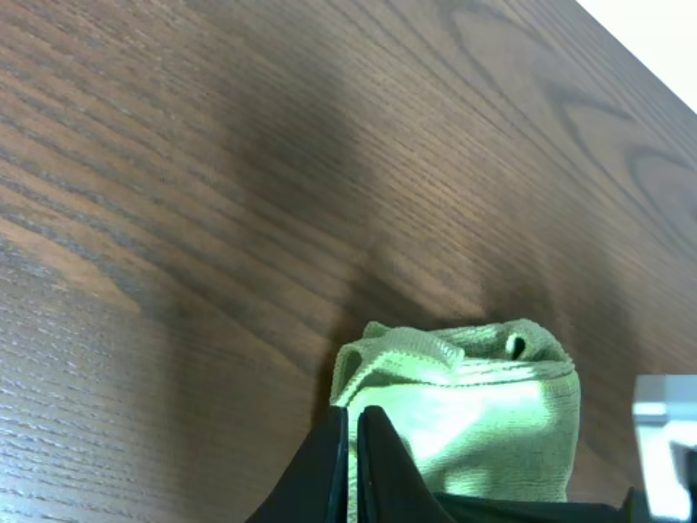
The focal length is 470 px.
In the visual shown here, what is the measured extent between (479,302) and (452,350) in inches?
2.99

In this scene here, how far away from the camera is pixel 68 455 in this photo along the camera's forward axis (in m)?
0.174

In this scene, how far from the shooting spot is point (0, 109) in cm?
18.0

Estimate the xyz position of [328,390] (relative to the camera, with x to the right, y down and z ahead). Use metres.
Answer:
(-0.009, 0.062, 0.226)

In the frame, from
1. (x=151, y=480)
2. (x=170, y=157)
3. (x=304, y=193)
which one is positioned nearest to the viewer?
(x=151, y=480)

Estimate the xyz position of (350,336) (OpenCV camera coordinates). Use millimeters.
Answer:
(1, 37, 236)

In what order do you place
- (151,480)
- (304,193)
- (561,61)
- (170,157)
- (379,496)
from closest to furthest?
(379,496), (151,480), (170,157), (304,193), (561,61)

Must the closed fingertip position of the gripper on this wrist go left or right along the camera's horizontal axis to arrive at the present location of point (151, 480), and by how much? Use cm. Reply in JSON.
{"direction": "left", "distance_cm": 7.7}

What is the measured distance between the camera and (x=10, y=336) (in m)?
0.171

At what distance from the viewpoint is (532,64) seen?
13.30 inches

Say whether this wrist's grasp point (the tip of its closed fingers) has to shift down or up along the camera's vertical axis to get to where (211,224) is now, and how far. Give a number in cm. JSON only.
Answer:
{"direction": "up", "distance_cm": 5.1}

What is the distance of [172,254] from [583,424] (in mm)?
276

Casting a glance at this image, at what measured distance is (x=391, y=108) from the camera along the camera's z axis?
0.270 meters

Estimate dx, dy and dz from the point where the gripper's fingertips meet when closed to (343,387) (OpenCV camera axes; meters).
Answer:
(-0.001, 0.021, 0.110)

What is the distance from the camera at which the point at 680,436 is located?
0.466 ft

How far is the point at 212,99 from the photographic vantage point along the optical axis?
22.1cm

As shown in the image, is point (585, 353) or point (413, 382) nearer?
point (413, 382)

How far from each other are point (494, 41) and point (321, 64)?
141 mm

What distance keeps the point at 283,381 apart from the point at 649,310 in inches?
11.84

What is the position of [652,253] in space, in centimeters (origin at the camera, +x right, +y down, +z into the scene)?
(24.4, -0.6, 37.5)

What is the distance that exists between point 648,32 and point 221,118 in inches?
15.13

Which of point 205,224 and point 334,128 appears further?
point 334,128

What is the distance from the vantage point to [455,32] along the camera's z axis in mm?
305

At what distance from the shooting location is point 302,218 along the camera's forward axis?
0.234 meters

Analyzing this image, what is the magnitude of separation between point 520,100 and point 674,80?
0.215 m

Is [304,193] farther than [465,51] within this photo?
No

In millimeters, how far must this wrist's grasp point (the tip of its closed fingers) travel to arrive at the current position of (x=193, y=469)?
128
